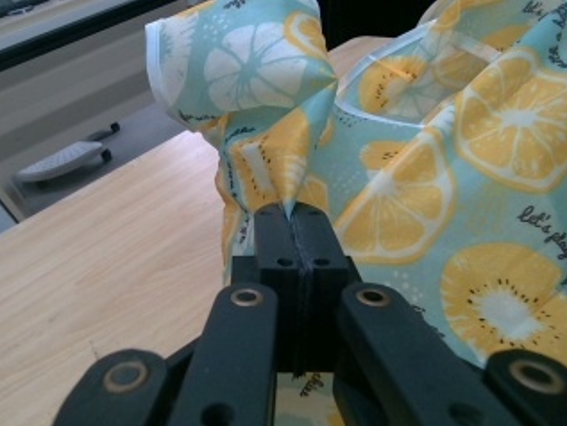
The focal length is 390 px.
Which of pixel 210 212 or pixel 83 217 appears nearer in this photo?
pixel 210 212

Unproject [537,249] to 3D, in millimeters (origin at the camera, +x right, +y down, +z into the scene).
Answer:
(78, 11, 127)

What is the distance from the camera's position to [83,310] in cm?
33.5

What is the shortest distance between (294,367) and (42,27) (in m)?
1.312

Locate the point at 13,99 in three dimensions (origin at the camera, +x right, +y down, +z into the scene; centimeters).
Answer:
(-84.4, -35.6, 113.3)

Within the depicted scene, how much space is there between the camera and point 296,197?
0.114 meters

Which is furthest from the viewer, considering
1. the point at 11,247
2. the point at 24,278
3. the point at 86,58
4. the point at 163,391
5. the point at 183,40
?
the point at 86,58

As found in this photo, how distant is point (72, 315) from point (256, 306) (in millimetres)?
330

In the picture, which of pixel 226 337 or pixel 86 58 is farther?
pixel 86 58

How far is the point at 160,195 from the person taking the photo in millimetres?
456

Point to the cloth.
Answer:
[406, 169]

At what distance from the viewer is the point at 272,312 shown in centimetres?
6.8

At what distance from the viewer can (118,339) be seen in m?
0.304

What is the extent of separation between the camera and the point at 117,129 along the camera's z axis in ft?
6.753

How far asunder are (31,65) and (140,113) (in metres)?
1.037

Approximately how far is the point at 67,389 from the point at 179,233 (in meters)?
0.172

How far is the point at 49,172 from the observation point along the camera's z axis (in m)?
1.654

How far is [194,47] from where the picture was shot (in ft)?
0.401
